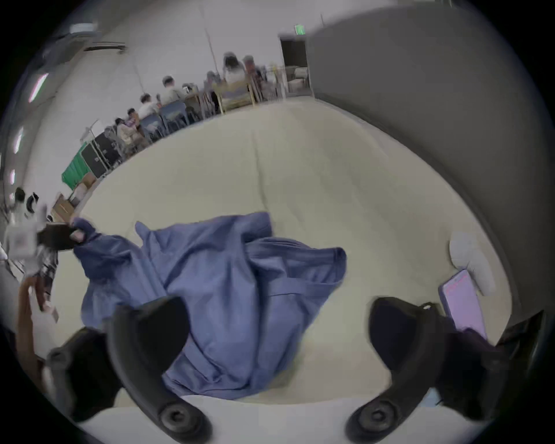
I'd like to know which is nearer the camera: pixel (161,223) or pixel (173,106). Tell me briefly.
Answer:
Pixel (161,223).
Pixel (361,290) — depth? Give it in cm. Tell me briefly.
Answer:
Estimated at 17.5 cm.
How far back from the lens is pixel (223,110)? Give it in cm. Tell me briefly.
Answer:
Close to 224.8 cm.
checking depth order, pixel (386,276) or pixel (395,159) nearer the camera? Tell me briefly.
Answer:
It looks like pixel (386,276) is nearer.
Give me the range from the camera to pixel (136,237). Give it in cm. Tell me briefly.
Answer:
29.9 cm, roughly.
Say how far pixel (386,276) is from pixel (136,237). Give it in cm. Tell me briefly.
Answer:
It comes to 49.5 cm.
